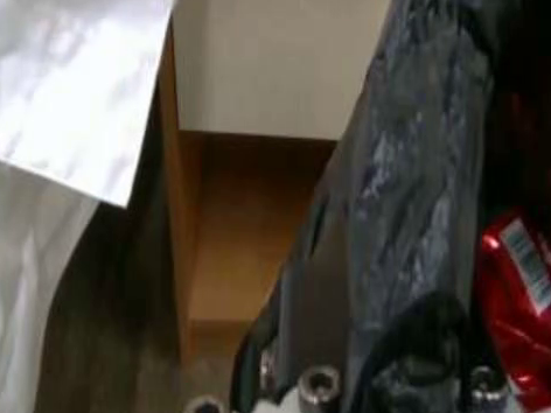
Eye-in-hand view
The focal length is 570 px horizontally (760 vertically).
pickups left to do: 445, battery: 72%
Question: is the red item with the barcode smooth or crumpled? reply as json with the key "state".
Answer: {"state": "crumpled"}

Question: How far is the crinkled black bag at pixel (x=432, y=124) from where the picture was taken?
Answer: 10.0cm

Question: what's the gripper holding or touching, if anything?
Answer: it looks to be up against the black plastic bag, but i can't tell if it's actually gripping it.

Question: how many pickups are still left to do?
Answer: there are 445 pickups left to do.

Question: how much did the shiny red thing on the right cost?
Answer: i can't tell its price from the photo.

